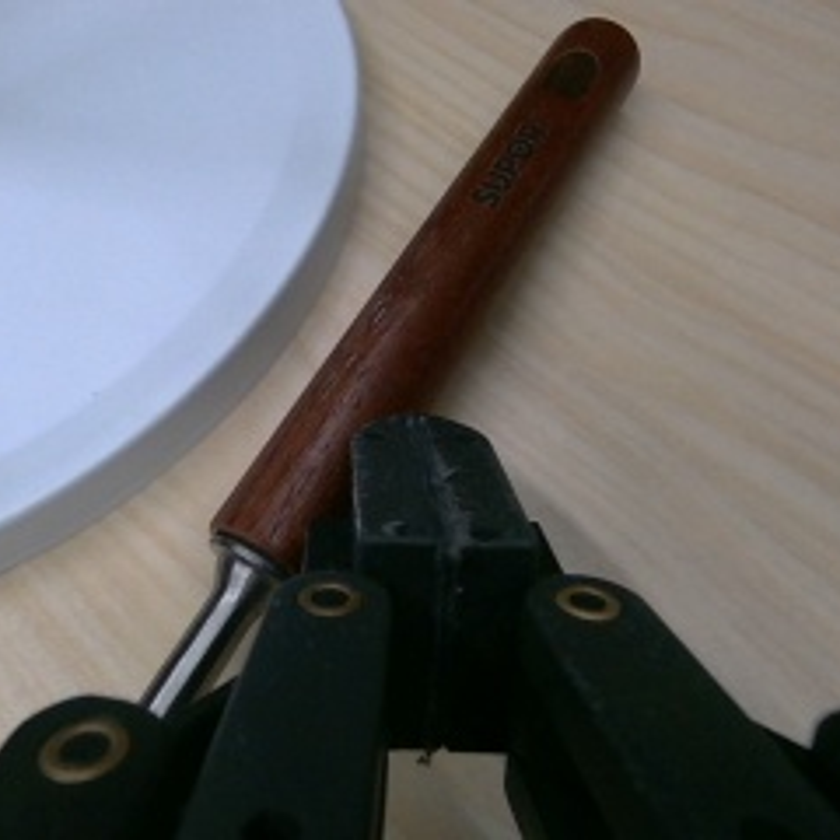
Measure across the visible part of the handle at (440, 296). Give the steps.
Physical size ~ 1.7 cm
Edges: (394, 263), (473, 320)
Apparent size = sqrt((473 - 394)**2 + (320 - 263)**2) = 97 px
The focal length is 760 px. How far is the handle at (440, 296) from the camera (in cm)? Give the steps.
Distance from the camera = focal length * physical size / apparent size = 760 * 1.7 / 97 = 13.3 cm
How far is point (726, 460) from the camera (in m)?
0.118
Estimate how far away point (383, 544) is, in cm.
7.4
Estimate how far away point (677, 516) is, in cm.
11.5
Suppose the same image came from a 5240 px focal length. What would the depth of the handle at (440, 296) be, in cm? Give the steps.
Distance from the camera = focal length * physical size / apparent size = 5240 * 1.7 / 97 = 91.8 cm
